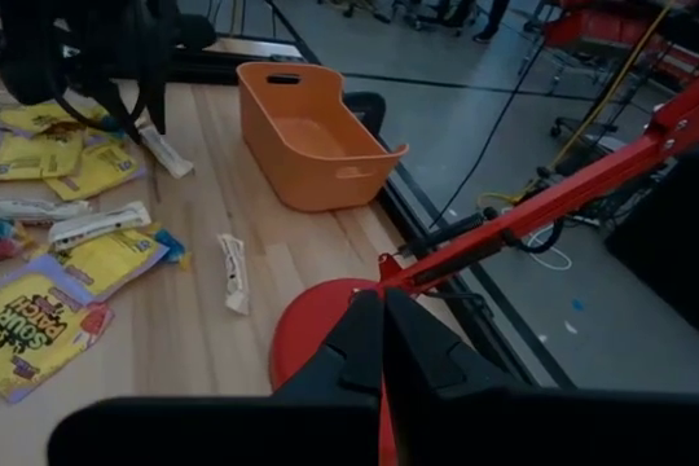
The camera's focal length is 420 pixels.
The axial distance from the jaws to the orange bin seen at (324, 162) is 30 centimeters.
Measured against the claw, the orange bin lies left.
